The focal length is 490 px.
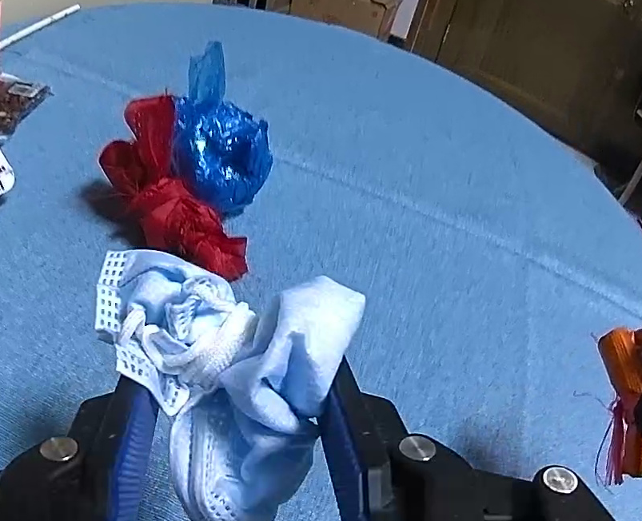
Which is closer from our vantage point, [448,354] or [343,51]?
[448,354]

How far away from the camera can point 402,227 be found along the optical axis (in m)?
0.379

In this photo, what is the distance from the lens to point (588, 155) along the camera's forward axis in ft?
8.306

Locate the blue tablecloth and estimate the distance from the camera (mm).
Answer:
(431,227), 391 mm

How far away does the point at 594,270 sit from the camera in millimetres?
428

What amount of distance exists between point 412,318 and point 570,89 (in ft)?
8.654

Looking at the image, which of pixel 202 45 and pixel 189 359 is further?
pixel 202 45

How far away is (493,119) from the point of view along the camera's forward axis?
24.64 inches

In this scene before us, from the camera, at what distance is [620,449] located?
0.179 m

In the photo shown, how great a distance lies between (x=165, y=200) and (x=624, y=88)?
281.0cm

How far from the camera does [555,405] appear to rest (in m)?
0.292

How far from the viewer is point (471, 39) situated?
2.402m

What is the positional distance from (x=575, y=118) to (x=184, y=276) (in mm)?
2886

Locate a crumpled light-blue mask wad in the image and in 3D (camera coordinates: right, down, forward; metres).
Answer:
(232,385), at (-0.018, 0.026, 0.097)

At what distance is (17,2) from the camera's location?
18.32 inches

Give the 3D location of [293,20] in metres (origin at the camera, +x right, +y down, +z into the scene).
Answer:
(-0.031, -0.368, 0.694)

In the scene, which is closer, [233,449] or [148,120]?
[233,449]

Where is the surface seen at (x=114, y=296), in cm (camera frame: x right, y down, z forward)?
(-4.9, 0.9, 11.1)

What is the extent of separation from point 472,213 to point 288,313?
35.6 cm
